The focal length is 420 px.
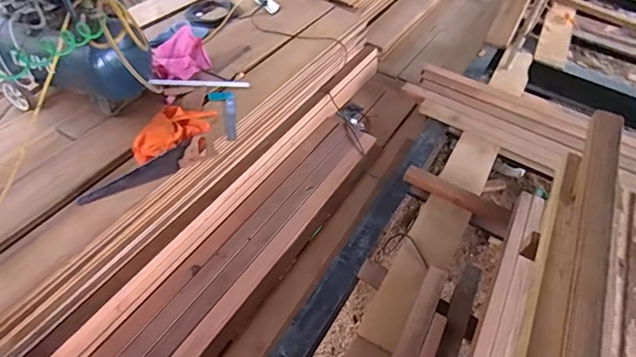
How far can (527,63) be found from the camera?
8.561ft

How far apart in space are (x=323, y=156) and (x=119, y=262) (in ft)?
3.378

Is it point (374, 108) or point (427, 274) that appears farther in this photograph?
point (374, 108)

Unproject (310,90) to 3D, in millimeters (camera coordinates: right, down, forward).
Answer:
(-40, -448, 2160)

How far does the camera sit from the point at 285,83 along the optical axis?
6.455 feet

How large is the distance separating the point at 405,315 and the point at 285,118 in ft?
3.492

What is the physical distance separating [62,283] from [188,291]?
0.413 m

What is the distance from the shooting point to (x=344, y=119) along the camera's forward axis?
2299 mm

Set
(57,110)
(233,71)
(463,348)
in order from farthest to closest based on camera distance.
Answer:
(233,71) → (57,110) → (463,348)

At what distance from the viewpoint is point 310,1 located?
2.598 m

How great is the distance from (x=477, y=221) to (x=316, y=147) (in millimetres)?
827

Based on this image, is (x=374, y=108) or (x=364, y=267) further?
(x=374, y=108)

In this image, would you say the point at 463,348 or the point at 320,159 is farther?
the point at 320,159

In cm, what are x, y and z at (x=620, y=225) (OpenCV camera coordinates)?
(77.8, 12.1, 108.9)

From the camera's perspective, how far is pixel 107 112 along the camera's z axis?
171.5 centimetres

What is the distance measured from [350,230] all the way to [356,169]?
0.393m

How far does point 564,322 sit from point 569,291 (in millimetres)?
76

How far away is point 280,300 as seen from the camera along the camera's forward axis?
64.12 inches

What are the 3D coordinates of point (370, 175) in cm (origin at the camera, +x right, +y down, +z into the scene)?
(25.6, -1.3, 206.7)

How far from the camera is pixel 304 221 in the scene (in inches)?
70.07

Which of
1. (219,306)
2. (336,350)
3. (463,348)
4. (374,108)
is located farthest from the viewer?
(374,108)

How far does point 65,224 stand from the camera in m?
1.365

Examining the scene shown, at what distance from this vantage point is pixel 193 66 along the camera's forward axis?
1907mm
